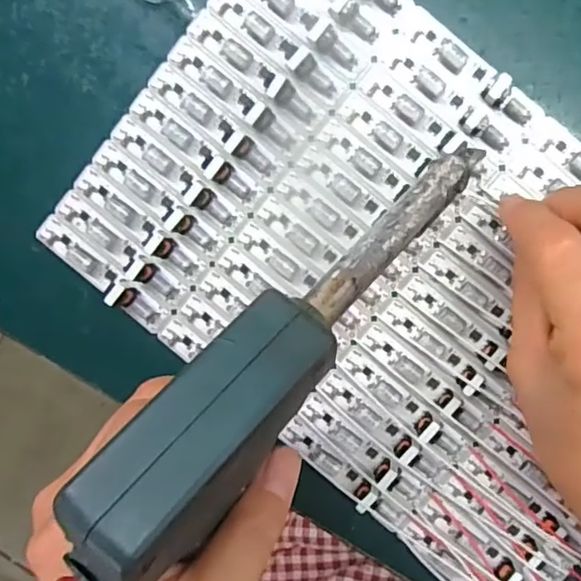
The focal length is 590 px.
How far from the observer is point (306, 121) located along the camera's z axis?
267 mm

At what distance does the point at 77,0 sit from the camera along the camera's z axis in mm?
283

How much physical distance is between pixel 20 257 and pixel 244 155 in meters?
0.123

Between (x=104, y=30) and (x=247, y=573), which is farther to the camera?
(x=104, y=30)

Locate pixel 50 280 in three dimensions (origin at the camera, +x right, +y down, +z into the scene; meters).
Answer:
(-0.114, -0.005, 0.301)

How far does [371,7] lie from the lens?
0.838 ft

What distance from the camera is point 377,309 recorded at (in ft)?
0.892

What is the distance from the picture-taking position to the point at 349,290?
181 millimetres

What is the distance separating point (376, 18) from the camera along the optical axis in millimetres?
256

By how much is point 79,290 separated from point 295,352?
17.0cm

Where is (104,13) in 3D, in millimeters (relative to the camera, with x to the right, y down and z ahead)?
(-82, -127, 282)

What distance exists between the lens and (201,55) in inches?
10.76

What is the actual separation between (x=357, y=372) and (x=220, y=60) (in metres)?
0.156

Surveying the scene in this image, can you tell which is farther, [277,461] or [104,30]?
[104,30]

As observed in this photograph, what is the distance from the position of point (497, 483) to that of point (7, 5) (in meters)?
0.319

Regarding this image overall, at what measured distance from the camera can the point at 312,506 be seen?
0.289 metres

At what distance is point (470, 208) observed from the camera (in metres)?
0.258

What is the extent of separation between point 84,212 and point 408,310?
16.0 centimetres

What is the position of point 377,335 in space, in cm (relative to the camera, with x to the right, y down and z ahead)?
(4.3, 2.1, 27.3)

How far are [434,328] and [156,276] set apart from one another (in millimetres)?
133
